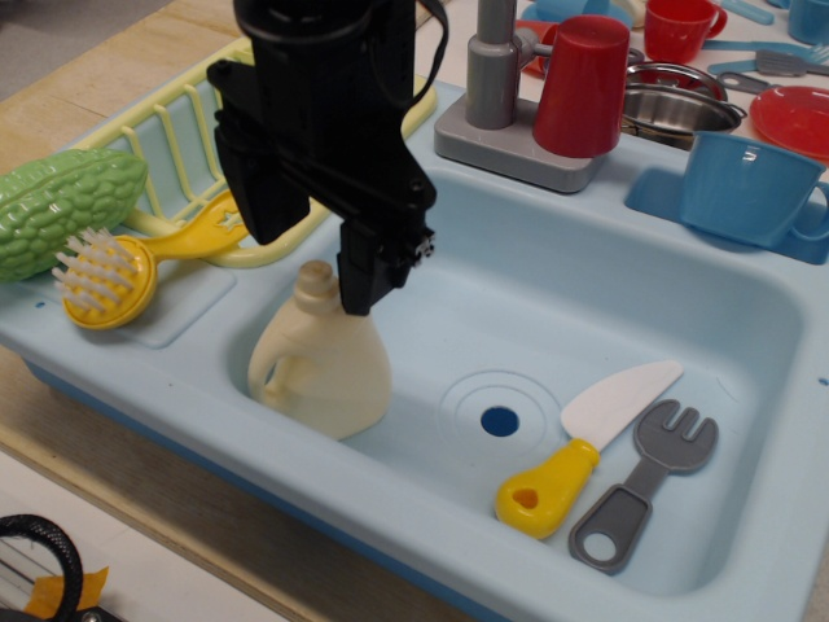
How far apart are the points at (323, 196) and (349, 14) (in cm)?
7.0
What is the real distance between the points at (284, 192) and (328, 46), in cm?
9.9
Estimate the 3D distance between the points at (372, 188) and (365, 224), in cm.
1.4
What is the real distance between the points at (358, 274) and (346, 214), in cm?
2.1
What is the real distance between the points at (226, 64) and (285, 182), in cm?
4.8
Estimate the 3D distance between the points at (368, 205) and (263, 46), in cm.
5.7
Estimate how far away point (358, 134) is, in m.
0.256
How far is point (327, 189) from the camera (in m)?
0.268
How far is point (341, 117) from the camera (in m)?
0.245
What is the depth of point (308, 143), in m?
0.246
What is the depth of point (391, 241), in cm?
25.8
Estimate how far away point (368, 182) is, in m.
0.243
